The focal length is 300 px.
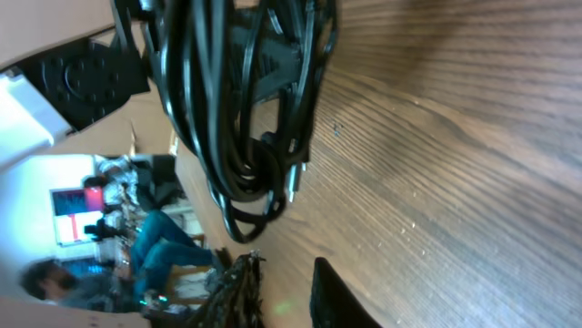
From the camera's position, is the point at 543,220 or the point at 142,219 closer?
the point at 543,220

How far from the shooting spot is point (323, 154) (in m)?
0.30

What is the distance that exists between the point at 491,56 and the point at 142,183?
3934 millimetres

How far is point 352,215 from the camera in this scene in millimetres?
266

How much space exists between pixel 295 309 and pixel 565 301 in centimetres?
26.8

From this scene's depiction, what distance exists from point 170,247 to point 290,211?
1772mm

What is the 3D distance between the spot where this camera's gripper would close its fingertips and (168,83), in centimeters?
7.9

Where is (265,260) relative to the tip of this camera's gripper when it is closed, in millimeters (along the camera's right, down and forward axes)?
(-31, 101, 317)

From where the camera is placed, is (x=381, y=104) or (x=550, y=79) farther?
(x=381, y=104)

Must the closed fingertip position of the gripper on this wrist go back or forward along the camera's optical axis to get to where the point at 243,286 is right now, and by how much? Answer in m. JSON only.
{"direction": "back", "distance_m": 0.025}

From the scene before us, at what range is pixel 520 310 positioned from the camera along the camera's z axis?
0.16m

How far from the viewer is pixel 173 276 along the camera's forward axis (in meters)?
1.87

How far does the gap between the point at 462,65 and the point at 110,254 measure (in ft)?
8.79

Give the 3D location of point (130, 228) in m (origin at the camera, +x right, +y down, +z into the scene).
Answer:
(-1.255, 0.520, 2.331)

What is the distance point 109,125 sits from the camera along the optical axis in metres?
0.72

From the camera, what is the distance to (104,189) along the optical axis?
291.7 cm

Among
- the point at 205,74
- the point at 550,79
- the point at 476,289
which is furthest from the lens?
the point at 476,289

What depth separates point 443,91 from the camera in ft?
0.62

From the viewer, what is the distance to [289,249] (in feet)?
1.17

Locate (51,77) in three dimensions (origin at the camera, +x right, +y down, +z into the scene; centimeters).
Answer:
(-16.9, -6.0, 20.8)

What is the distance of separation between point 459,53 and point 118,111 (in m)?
0.75

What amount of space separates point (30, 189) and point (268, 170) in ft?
10.95

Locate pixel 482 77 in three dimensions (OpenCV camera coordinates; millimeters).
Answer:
(113, -49, 171)

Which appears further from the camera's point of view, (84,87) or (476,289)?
(84,87)

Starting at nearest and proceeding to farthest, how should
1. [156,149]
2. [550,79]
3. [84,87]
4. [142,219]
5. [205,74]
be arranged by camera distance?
[205,74] → [550,79] → [84,87] → [156,149] → [142,219]

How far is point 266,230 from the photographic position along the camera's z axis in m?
0.40

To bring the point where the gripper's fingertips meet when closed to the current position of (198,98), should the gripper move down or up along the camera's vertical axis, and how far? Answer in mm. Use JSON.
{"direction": "up", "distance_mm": 58}
